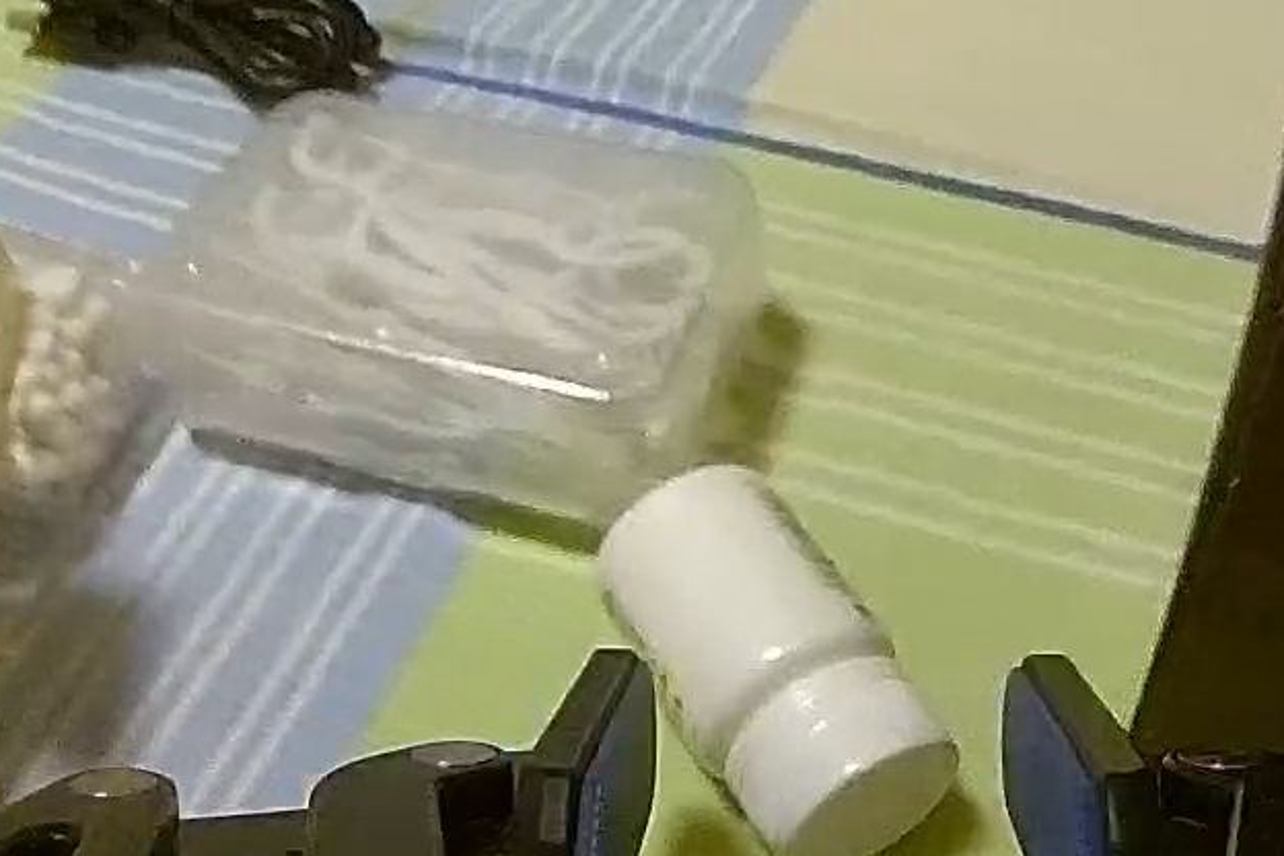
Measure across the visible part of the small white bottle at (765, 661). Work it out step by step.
True size ≈ 5.2 cm
Edges: (648, 495), (893, 844)
Size in the image = sqrt((893 - 648)^2 + (844 - 495)^2) = 426 px
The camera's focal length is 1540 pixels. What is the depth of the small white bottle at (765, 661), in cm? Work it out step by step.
Depth = focal length * true size / size in the image = 1540 * 5.2 / 426 = 18.8 cm
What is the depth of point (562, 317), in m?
0.214
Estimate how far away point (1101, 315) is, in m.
0.248
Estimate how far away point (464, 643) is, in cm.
20.1
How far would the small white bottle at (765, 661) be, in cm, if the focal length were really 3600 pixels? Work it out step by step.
Depth = focal length * true size / size in the image = 3600 * 5.2 / 426 = 43.9 cm
